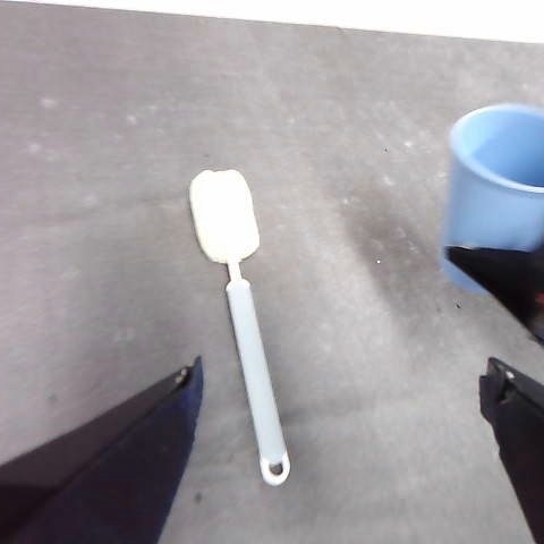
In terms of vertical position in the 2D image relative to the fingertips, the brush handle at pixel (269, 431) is further down.
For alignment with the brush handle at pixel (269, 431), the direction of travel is left.
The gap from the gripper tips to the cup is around 0.277 meters.
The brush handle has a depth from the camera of 0.370 meters.
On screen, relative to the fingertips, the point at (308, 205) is higher.
